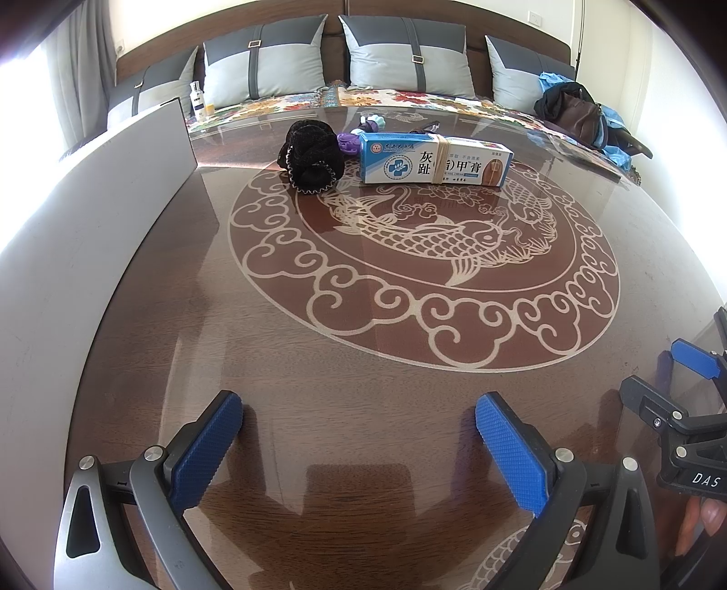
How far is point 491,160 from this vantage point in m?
0.20

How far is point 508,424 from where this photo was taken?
0.08 meters

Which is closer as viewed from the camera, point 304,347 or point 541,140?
point 304,347

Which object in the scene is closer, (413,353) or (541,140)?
(413,353)

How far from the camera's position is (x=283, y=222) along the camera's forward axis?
7.48 inches

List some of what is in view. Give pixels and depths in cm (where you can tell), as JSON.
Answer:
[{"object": "small bottle", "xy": [196, 98]}, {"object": "brown table", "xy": [364, 386], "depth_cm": 12.0}, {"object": "white board", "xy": [91, 218]}, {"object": "black mesh hair bun", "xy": [312, 157]}]

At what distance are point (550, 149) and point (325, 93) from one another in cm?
83.0

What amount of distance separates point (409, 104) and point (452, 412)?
3.027 ft

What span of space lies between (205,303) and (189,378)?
0.05 m

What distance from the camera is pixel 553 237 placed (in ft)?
0.61

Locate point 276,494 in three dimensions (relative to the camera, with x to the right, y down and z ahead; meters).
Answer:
(-0.032, 0.072, 0.092)

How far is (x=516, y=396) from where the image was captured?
0.11 m

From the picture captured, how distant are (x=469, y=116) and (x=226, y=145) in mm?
446

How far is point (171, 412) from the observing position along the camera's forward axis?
0.11m

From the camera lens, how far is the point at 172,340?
133 mm

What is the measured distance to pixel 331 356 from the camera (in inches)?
5.07

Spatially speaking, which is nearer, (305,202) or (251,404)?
(251,404)

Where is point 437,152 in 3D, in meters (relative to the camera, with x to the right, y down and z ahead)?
(0.066, -0.134, 0.195)
